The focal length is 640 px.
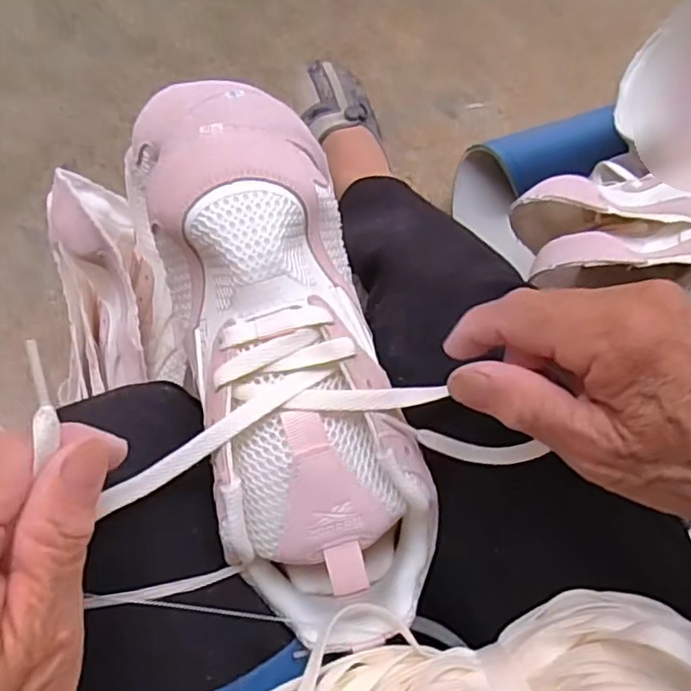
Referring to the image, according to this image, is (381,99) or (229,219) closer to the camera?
(229,219)

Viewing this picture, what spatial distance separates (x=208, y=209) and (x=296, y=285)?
4.6cm

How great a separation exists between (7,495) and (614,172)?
55.0cm

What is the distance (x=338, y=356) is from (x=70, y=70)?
72.0 centimetres

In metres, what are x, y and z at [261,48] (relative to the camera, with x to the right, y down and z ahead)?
(-0.106, -0.377, 0.805)

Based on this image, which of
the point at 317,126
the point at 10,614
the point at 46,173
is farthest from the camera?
the point at 46,173

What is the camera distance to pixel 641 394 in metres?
0.20

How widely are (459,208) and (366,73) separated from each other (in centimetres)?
22.6

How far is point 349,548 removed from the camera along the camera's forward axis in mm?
265

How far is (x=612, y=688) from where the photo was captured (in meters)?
0.23

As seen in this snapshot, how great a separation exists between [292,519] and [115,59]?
2.415 ft

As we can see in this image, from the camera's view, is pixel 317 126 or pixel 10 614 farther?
pixel 317 126

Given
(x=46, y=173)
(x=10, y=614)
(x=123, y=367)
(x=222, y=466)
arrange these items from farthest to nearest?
(x=46, y=173)
(x=123, y=367)
(x=222, y=466)
(x=10, y=614)

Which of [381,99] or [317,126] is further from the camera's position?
[381,99]

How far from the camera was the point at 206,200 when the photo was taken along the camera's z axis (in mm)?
254

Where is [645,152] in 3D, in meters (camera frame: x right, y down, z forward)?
(0.273, -0.176, 0.581)

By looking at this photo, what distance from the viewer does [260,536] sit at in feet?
0.88

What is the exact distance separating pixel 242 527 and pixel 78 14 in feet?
2.65

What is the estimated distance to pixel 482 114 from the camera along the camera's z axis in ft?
2.60

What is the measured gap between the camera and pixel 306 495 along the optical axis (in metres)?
0.26

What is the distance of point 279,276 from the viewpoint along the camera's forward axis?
0.26 meters

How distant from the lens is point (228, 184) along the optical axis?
0.837ft

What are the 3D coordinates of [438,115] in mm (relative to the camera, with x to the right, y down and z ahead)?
(115, -287, 792)
